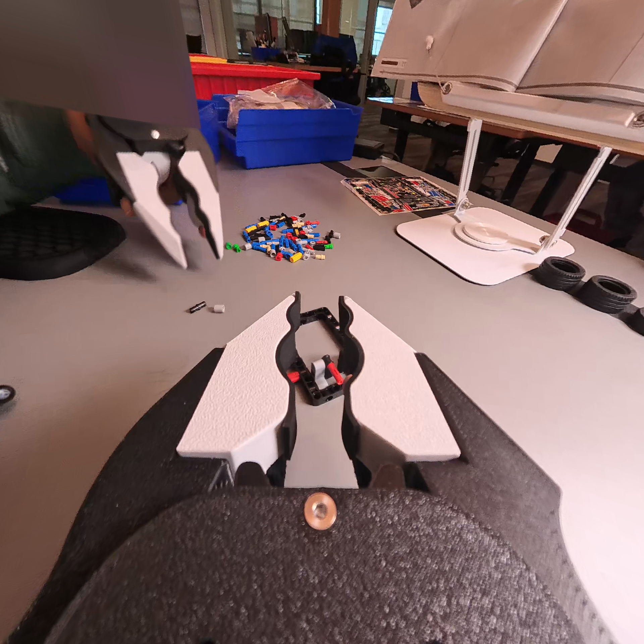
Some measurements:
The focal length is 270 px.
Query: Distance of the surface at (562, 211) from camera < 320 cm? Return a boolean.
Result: true
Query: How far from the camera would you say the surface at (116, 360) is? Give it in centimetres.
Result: Around 21.5 cm.
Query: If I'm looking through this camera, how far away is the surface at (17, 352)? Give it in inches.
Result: Approximately 8.5 in.
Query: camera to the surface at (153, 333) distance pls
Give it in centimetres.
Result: Estimated at 23.8 cm.
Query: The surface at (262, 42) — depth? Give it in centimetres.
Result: Looks like 336.8 cm.
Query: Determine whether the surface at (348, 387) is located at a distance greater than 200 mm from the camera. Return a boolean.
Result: false
